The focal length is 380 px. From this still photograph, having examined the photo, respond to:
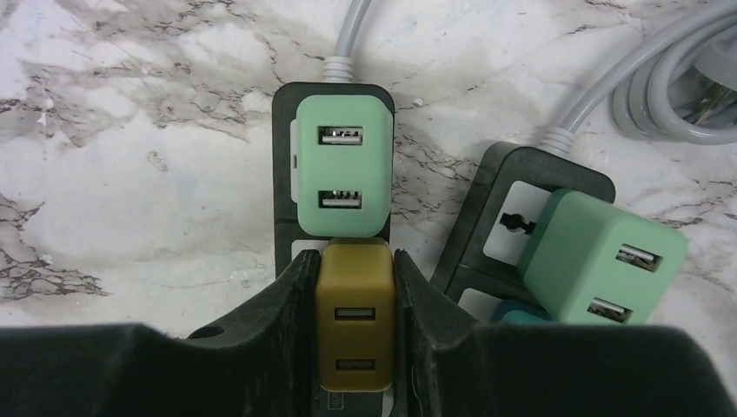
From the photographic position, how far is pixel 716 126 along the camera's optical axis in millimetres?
144

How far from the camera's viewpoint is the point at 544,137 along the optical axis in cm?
16.7

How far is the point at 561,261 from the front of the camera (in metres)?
0.125

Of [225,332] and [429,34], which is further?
[429,34]

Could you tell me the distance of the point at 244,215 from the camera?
0.193m

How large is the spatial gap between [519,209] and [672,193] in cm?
8.7

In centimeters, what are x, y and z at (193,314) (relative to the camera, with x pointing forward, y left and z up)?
(20.7, 9.8, -5.7)

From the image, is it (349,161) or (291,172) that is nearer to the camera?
(349,161)

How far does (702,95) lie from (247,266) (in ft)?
0.705

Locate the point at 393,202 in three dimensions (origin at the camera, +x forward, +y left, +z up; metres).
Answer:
(0.187, -0.011, 0.004)

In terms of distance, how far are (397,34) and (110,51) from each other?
138 millimetres

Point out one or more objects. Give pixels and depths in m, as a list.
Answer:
- socket strip [284, 174]: 0.152 m
- mustard plug [354, 339]: 0.113 m

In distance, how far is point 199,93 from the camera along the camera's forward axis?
0.596 feet

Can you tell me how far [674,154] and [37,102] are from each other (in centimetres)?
31.1

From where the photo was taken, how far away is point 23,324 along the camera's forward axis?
0.709 ft

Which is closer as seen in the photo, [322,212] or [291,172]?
[322,212]

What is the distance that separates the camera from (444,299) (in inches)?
3.66

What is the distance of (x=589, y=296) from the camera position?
11.2 cm
